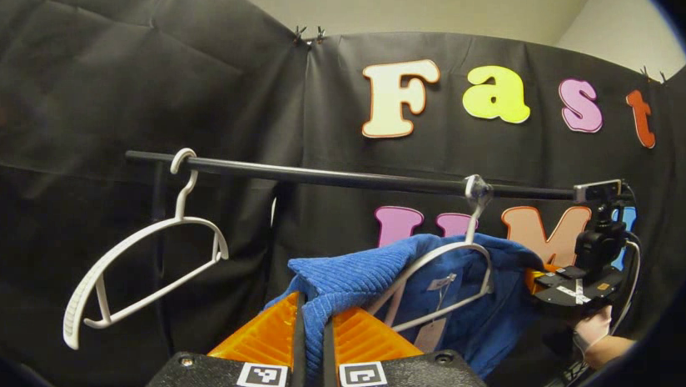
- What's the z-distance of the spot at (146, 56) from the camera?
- about 391 mm
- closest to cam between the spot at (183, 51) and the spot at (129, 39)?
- the spot at (129, 39)
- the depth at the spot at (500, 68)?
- about 700 mm
